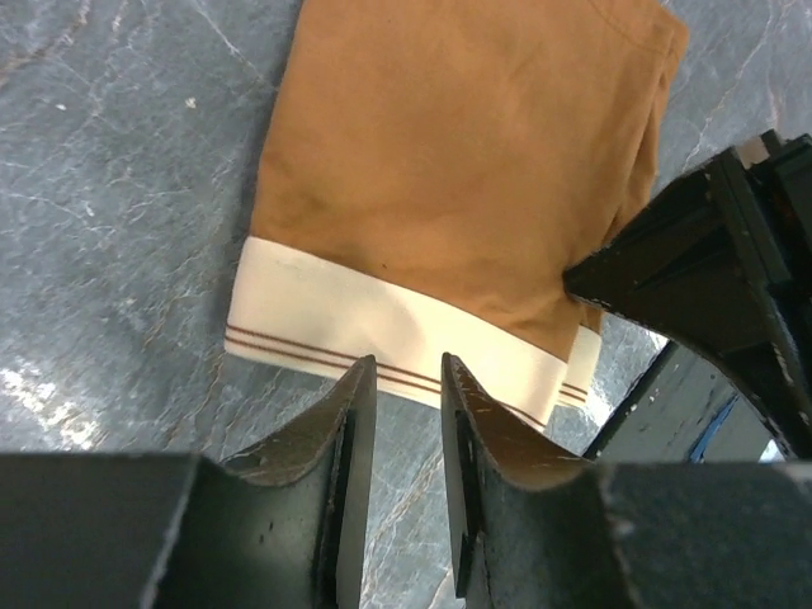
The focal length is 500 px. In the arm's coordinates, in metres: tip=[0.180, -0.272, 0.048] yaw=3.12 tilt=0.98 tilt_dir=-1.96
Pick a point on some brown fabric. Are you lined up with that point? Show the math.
Brown fabric: pixel (461, 145)
Going straight down, the gripper lands at: (363, 358)
Offset right in the picture: about 0.039 m
Offset up in the picture: about 0.082 m
Picture right, in the arm's axes = (cos(yaw), sin(yaw)) = (cos(3.12), sin(3.12)) = (-1.000, 0.022)
Picture up, in the arm's axes = (-sin(yaw), cos(yaw)) = (-0.022, -1.000)
Move = offset right * picture right + offset up * picture up = 0.039 * (-1.000, 0.022) + 0.082 * (-0.022, -1.000) = (-0.041, -0.081) m
Goal = tip + move = (0.180, -0.272) + (-0.041, -0.081) = (0.139, -0.353) m
Distance to move = sqrt((-0.041)^2 + (-0.081)^2) = 0.091 m
Lined up (within 0.02 m)? 0.091 >= 0.02, so no
